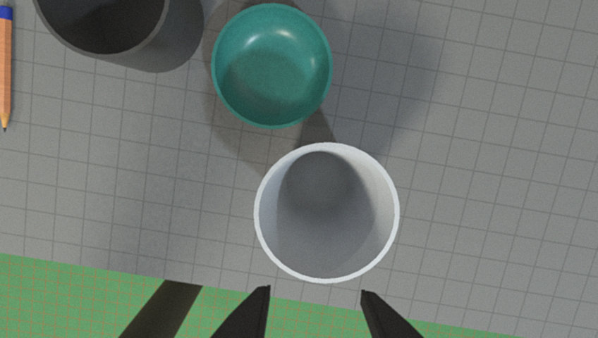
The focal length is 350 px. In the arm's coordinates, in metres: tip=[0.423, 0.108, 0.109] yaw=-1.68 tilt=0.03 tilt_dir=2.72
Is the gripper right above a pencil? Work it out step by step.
Pencil: at (5, 63)
Going straight down, the gripper lands at: (305, 181)
Error right in the picture ≈ -0.267 m
Error up in the picture ≈ 0.091 m
Picture right, in the arm's axes = (cos(yaw), sin(yaw)) = (cos(-1.68), sin(-1.68)) = (-0.109, -0.994)
Picture up, in the arm's axes = (-sin(yaw), cos(yaw)) = (0.994, -0.109)
Move = error right · picture right + error up · picture up = -0.267 · (-0.109, -0.994) + 0.091 · (0.994, -0.109) = (0.120, 0.255) m
Goal = tip + move = (0.423, 0.108) + (0.120, 0.255) = (0.543, 0.363) m
Distance to move = √(0.120² + 0.255²) = 0.282 m
Lined up (within 0.02 m)? 0.282 ≥ 0.02, so no
